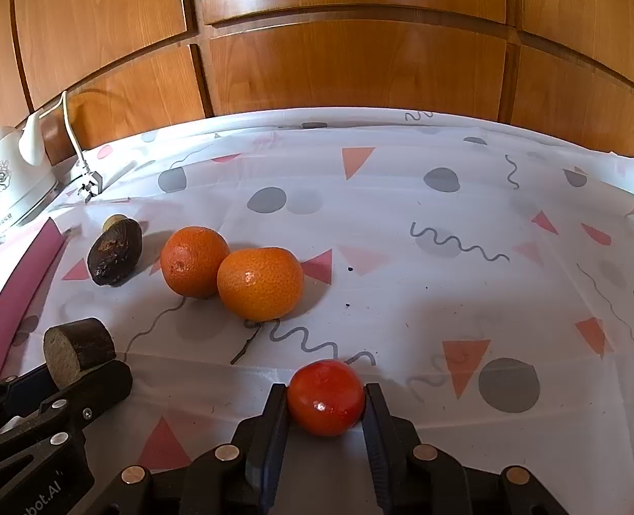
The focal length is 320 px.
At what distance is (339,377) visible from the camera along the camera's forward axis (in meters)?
0.10

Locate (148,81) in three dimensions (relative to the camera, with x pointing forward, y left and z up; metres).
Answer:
(0.353, 0.237, 0.263)

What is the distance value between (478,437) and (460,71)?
388mm

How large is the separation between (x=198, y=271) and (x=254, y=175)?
12.9 centimetres

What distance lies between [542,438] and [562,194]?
22.3 centimetres

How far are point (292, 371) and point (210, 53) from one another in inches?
15.85

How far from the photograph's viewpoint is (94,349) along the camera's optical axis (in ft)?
0.38

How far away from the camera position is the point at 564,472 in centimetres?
7.4

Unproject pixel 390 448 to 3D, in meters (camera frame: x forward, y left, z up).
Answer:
(0.073, -0.020, -0.052)

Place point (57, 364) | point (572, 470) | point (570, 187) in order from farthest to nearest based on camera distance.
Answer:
point (570, 187) > point (57, 364) > point (572, 470)

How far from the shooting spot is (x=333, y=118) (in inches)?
14.07

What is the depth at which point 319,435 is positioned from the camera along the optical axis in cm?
9.8

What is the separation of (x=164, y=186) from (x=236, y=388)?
21.8 centimetres

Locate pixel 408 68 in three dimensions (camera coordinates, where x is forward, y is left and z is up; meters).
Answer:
(0.322, -0.107, 0.236)

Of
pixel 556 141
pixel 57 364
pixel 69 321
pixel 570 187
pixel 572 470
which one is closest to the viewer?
pixel 572 470

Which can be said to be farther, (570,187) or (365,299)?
(570,187)

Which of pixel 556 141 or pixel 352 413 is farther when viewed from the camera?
pixel 556 141

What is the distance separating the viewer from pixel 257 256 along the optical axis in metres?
0.14

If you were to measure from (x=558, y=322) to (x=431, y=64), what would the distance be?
32.5 centimetres

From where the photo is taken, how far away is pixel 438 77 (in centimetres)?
32.2

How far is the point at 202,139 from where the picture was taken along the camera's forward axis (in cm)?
37.8

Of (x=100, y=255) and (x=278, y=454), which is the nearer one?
(x=278, y=454)

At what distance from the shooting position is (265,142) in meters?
0.33
